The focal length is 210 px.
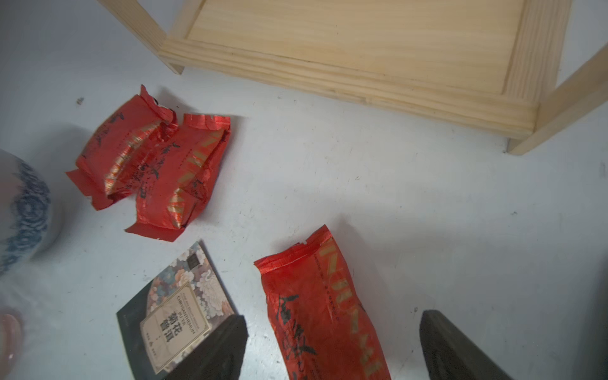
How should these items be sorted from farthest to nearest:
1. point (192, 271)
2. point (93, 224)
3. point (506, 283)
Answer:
point (93, 224) > point (192, 271) > point (506, 283)

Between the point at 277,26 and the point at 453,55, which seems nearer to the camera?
the point at 453,55

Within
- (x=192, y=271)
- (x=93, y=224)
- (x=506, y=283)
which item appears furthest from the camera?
(x=93, y=224)

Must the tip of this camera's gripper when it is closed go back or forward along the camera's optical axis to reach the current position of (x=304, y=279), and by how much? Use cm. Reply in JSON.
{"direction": "forward", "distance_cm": 3.4}

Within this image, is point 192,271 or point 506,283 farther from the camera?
point 192,271

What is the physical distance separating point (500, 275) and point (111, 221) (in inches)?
12.01

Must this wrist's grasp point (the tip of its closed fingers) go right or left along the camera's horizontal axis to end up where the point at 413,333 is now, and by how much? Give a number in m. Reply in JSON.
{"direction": "right", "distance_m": 0.059}

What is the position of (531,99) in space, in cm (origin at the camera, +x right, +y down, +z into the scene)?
(12.8, -5.5, 12.7)

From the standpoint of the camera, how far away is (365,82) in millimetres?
151

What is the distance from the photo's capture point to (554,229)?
131mm

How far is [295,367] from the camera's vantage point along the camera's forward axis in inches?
4.64

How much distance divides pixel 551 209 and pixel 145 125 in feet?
0.988

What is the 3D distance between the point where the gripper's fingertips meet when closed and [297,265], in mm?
42

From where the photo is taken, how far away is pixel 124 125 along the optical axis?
178mm

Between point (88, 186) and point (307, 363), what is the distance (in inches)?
8.53

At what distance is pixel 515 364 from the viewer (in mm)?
120

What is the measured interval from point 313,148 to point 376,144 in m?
0.048

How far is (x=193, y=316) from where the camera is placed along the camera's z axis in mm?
158

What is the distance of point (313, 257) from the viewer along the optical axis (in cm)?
13.2

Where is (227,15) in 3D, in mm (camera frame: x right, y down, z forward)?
(-82, -155, 194)

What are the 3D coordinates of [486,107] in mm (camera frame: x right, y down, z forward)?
(104, -52, 130)

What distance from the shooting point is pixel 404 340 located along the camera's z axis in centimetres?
13.2

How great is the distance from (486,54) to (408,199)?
102 mm

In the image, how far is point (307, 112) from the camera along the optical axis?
0.178 m

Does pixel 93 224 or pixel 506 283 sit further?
pixel 93 224

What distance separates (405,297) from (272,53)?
19.7 cm

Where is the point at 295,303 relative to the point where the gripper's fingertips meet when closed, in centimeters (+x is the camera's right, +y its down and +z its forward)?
(-1.3, 0.8, 3.0)
